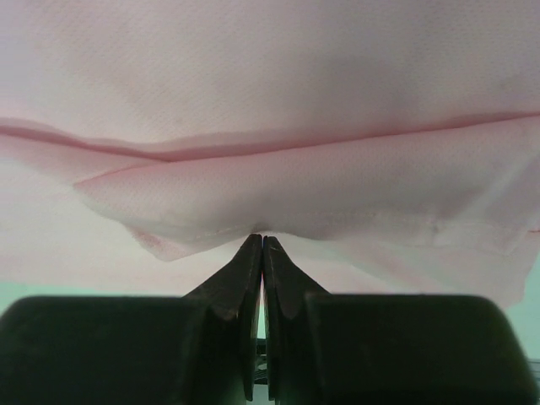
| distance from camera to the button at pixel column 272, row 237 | No button visible |
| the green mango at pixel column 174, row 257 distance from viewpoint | Not in view |
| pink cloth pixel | column 278, row 194 |
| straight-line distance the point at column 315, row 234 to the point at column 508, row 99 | 3 in |
